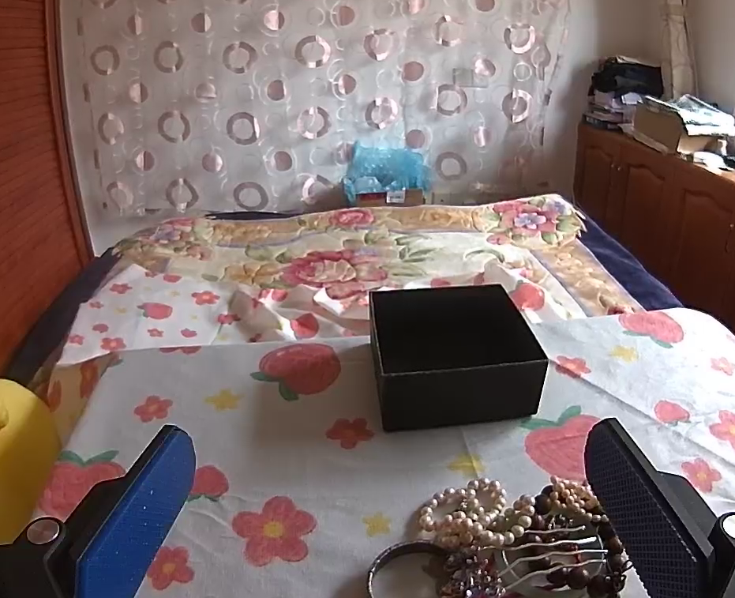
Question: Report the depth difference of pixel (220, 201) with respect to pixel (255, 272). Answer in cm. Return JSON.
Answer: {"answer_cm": 92}

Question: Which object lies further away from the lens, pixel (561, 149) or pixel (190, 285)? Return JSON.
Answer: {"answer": "pixel (561, 149)"}

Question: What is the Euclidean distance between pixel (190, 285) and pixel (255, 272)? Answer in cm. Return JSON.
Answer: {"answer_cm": 18}

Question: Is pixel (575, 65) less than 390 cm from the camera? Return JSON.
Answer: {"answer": true}

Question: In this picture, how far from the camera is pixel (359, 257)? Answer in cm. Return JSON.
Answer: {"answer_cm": 131}

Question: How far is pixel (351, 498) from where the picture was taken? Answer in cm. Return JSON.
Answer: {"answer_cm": 31}

